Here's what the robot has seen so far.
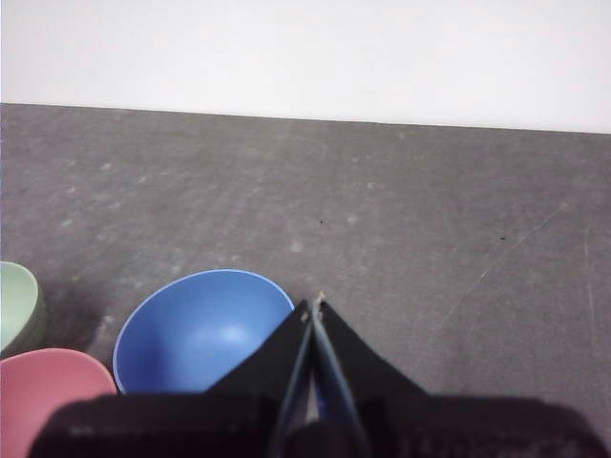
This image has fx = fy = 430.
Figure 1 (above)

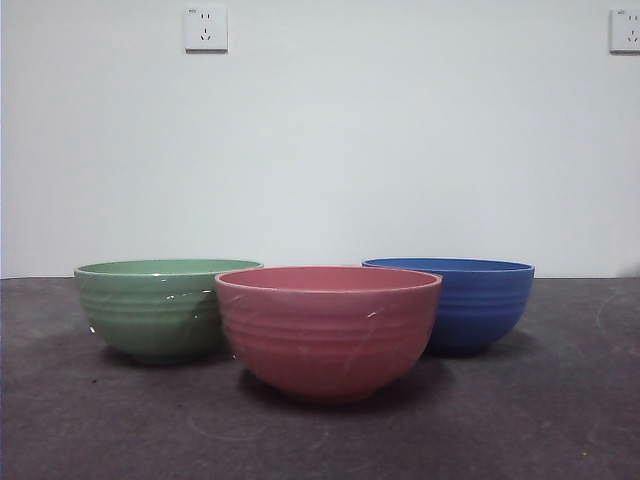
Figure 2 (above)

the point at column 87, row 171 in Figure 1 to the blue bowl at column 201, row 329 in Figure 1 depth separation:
263 millimeters
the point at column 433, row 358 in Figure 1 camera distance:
409 millimeters
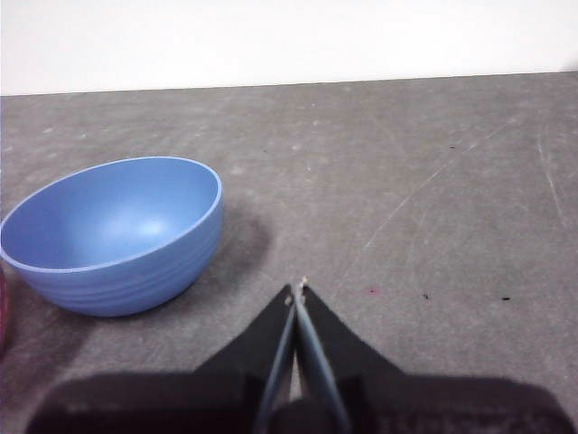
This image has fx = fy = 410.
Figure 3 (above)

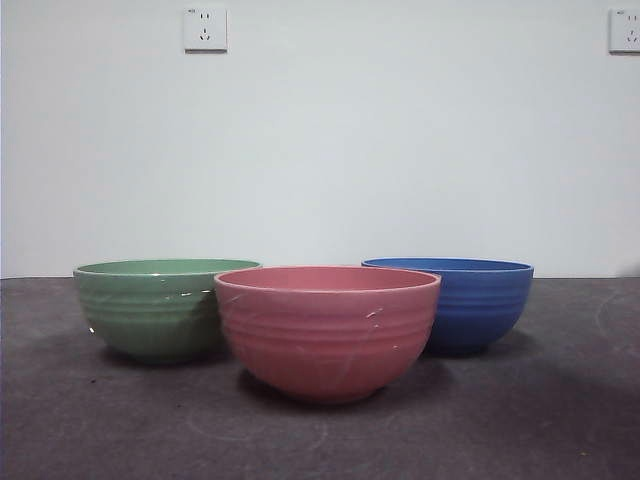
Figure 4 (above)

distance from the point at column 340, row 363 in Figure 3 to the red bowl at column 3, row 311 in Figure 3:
262 millimeters
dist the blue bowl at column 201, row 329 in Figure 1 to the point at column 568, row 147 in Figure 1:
619 millimeters
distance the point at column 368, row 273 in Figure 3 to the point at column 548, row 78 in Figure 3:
566 millimeters
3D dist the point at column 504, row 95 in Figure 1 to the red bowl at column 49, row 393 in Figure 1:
736 millimeters
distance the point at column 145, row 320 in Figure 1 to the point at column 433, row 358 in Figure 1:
267 millimeters
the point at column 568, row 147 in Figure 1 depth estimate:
684 millimeters
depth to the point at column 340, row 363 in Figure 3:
83 millimeters
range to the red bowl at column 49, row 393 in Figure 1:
363 millimeters
